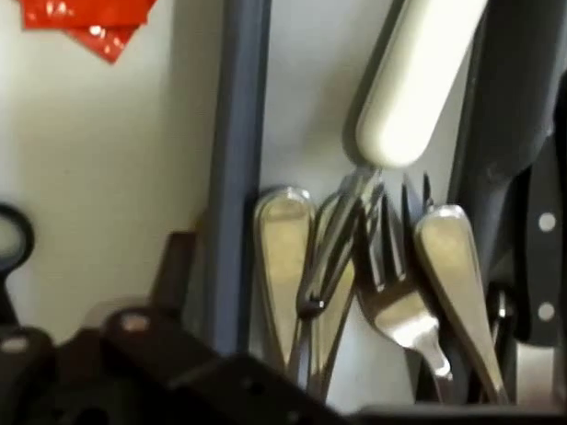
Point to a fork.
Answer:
(408,316)

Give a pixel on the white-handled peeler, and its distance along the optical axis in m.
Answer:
(445, 7), 0.234 m

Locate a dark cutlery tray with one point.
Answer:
(243,83)

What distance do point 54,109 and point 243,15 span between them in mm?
81

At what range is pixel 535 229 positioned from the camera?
0.901 ft

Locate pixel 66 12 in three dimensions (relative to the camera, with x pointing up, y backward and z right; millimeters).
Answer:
(70, -230, -76)

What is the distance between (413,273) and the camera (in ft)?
0.932

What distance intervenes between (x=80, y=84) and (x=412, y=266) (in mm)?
151

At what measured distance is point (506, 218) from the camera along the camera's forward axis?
279 mm

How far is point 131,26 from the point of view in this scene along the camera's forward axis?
0.783 ft

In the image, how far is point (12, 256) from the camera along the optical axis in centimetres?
26.0

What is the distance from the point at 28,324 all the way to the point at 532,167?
0.210 meters

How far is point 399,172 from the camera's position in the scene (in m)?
0.272

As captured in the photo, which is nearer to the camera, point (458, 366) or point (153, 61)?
point (153, 61)

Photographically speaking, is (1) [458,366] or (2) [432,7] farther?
(1) [458,366]

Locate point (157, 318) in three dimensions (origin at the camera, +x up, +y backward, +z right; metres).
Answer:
(-0.019, -0.118, -0.022)

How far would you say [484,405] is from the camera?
1.009ft

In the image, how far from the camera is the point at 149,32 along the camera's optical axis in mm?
242

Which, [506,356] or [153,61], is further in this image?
[506,356]

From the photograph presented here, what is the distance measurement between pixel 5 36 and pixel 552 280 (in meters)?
0.231
